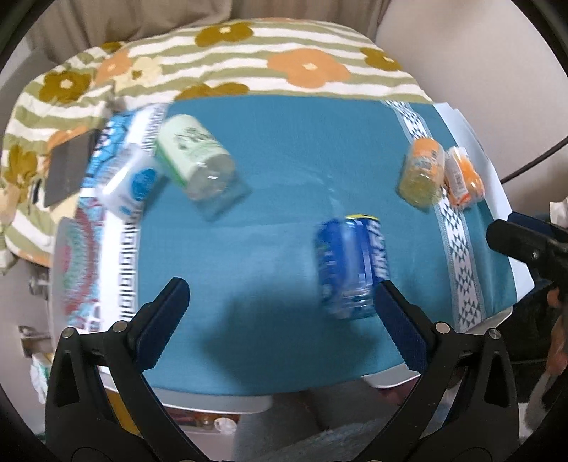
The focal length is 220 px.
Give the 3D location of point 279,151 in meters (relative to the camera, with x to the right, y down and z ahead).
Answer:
(-0.003, -0.084, 0.270)

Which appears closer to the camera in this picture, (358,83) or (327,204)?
(327,204)

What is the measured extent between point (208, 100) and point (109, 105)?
539 mm

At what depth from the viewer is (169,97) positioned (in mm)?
555

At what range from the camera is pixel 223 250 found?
221 mm

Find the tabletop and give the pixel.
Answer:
(213, 401)

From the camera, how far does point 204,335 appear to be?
0.187 metres

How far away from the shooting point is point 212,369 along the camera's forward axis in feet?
0.570

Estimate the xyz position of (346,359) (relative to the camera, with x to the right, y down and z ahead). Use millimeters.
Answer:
(67, 147, 186)

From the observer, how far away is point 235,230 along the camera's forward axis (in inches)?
9.04

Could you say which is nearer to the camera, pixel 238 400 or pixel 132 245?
pixel 238 400

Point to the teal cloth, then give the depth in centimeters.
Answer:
(284,149), 27.2 centimeters

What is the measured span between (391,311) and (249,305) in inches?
5.83

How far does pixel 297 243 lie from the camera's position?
0.230 meters

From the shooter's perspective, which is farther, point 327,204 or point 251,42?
point 251,42

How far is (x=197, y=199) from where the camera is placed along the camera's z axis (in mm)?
217

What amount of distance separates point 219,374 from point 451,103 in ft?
3.748

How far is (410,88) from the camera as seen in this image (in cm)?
60.2

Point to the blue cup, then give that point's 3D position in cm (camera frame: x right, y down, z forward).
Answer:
(349, 270), at (5.3, 4.2, 16.5)

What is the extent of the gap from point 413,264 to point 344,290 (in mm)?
130
